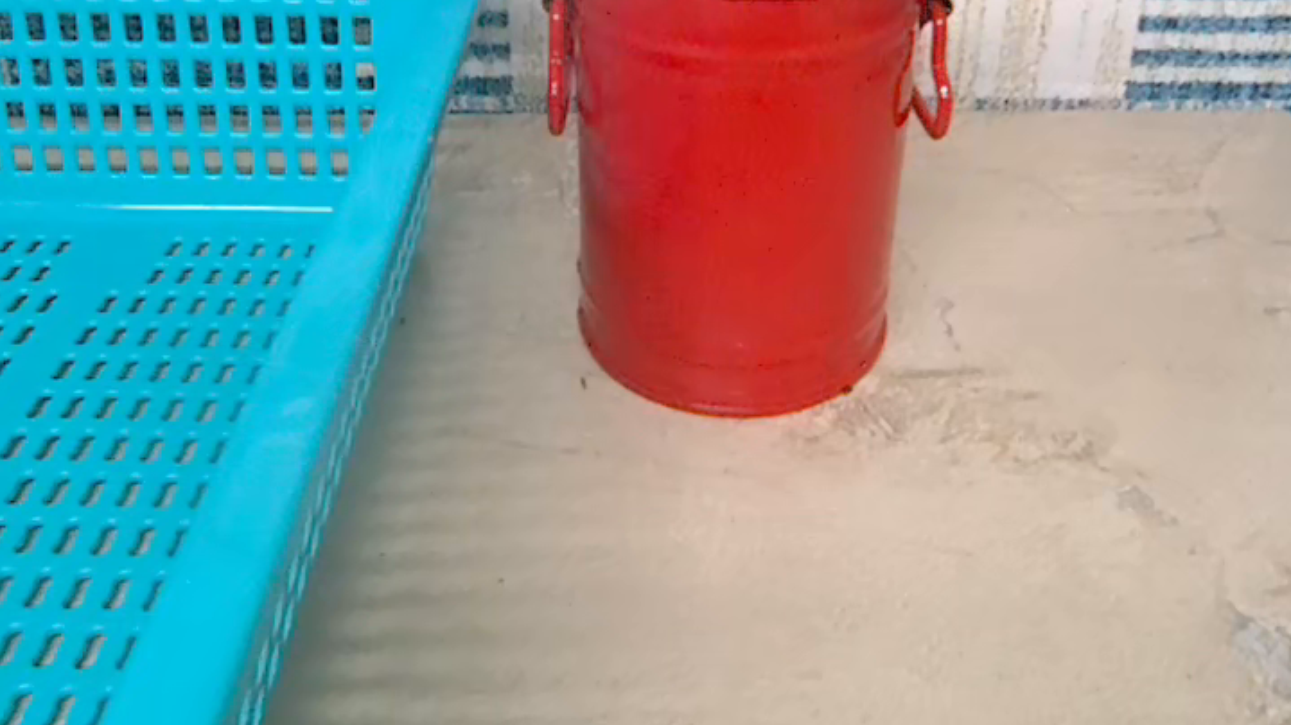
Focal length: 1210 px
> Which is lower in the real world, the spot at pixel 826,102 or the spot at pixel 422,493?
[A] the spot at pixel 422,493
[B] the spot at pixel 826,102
A
